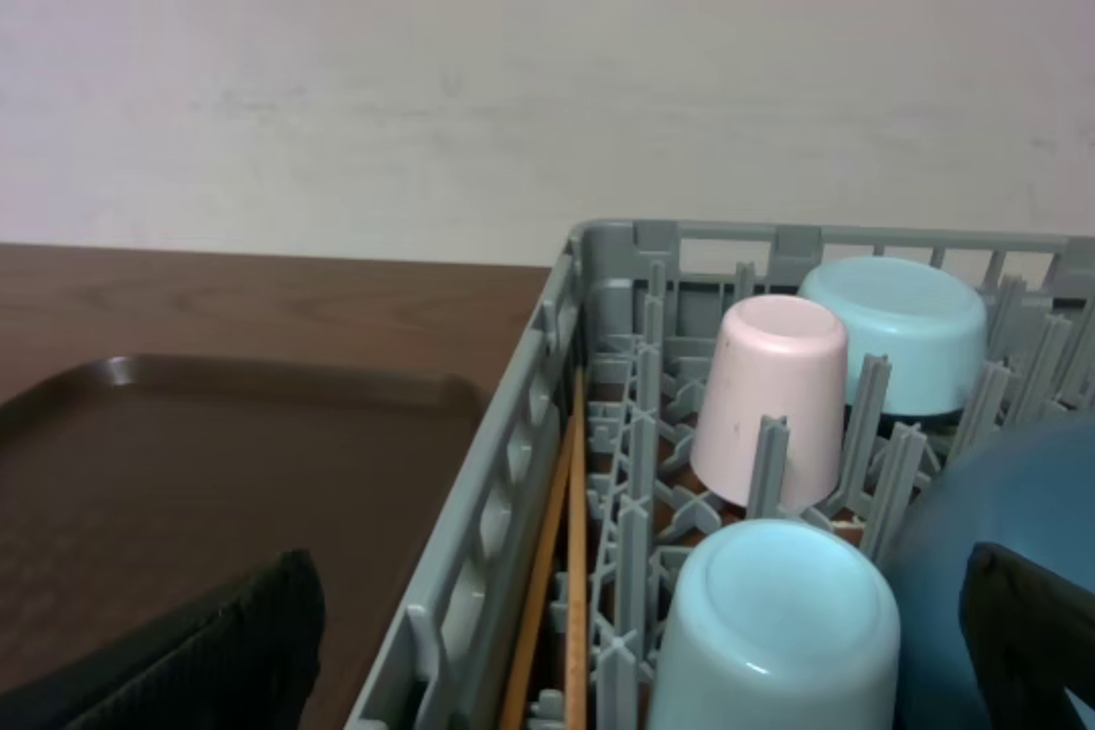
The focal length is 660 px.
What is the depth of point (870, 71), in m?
0.518
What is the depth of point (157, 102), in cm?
58.9
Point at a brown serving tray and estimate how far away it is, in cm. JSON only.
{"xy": [179, 465], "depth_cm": 37.1}
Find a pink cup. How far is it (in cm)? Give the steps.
Pixel: (779, 368)
Edges: (706, 393), (841, 408)
Size in pixels = √((841 − 706)² + (408 − 393)²) = 136 px
Actual size ≈ 6.2 cm
Distance from the camera = focal length × actual size ÷ size in pixels = 660 × 6.2 ÷ 136 = 30.1 cm
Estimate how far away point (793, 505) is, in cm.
30.9
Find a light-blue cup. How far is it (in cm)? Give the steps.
Pixel: (779, 649)
Edges: (668, 624), (897, 624)
Size in pixels = 897 − 668 = 229 px
Actual size ≈ 5.6 cm
Distance from the camera = focal length × actual size ÷ size in pixels = 660 × 5.6 ÷ 229 = 16.1 cm
